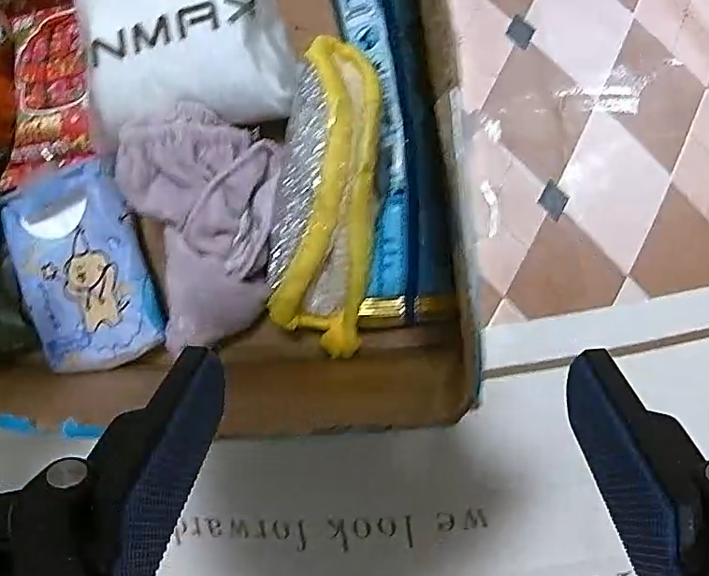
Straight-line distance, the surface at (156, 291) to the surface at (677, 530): 249 mm.
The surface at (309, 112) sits 198 mm from the camera.
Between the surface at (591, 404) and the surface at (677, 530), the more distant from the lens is the surface at (591, 404).
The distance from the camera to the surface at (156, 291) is 270 mm.
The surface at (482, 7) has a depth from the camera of 247 mm.
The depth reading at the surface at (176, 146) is 210 mm.
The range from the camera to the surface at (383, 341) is 257 mm.
